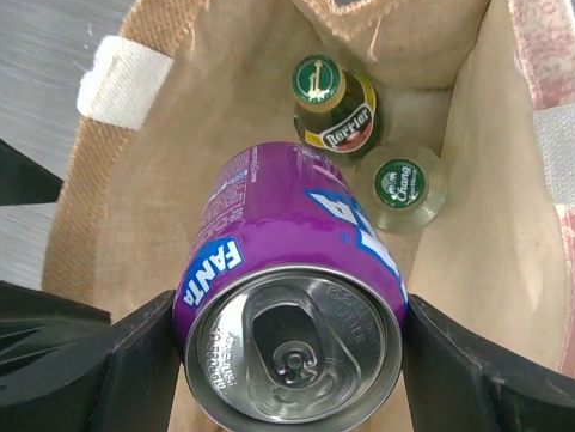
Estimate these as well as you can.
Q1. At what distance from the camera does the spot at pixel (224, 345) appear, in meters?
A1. 0.115

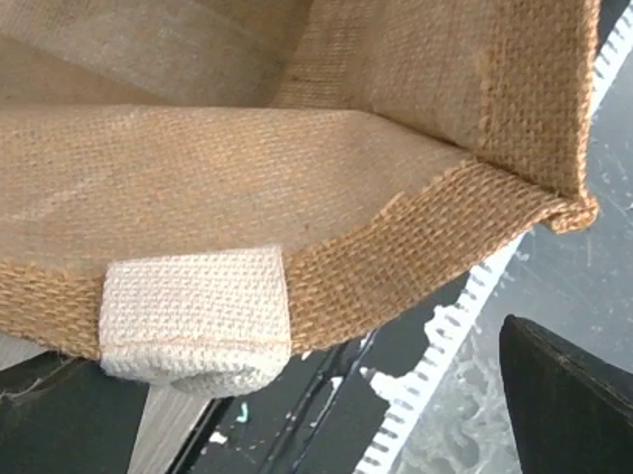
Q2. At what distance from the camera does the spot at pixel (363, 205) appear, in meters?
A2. 0.128

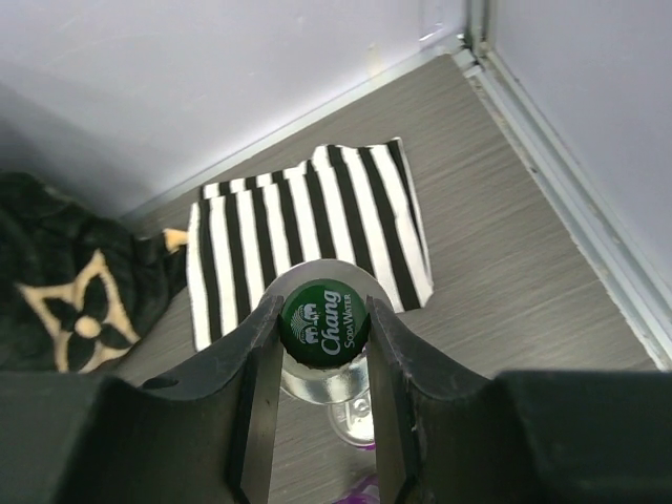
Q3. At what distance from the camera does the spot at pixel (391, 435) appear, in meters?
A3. 0.088

